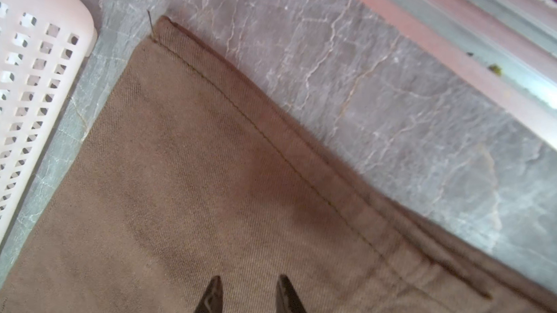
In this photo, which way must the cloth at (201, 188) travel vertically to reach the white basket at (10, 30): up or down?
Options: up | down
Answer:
up
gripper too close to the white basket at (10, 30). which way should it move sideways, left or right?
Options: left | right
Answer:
right
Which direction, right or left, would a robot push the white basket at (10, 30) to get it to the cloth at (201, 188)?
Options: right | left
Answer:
right
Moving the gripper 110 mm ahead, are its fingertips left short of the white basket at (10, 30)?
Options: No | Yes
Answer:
No
